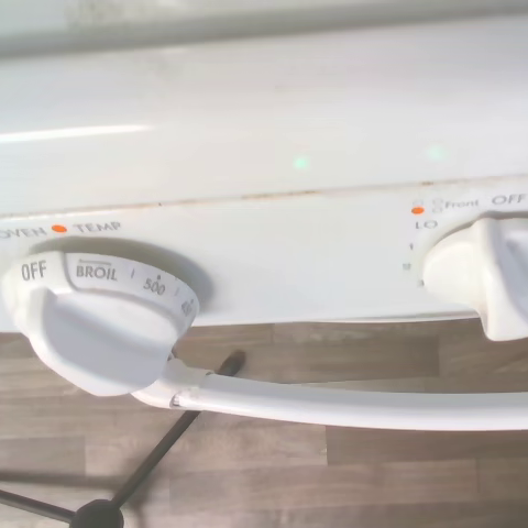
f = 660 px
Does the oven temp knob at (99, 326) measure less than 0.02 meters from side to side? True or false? False.
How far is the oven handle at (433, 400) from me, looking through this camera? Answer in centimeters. Depth: 30.6 centimeters.
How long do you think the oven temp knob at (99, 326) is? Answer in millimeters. 57 millimeters.
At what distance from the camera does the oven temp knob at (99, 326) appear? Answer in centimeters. Roughly 20.2 centimeters from the viewpoint.
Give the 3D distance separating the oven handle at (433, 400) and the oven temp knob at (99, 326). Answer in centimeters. The distance is about 16.0 centimeters.
